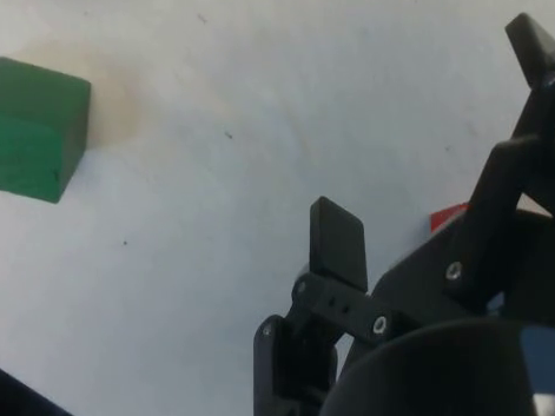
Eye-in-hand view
Q: Which is nearer in depth, point (x=176, y=96) or point (x=160, y=330)?
A: point (x=176, y=96)
Q: Which is nearer in depth, point (x=45, y=90) or point (x=50, y=256)?
A: point (x=45, y=90)
Q: Which is nearer in depth, point (x=415, y=119) or point (x=172, y=302)?
A: point (x=415, y=119)
Q: From the camera, how far is point (x=436, y=47)? Write numbers in words.
A: thirty-six centimetres
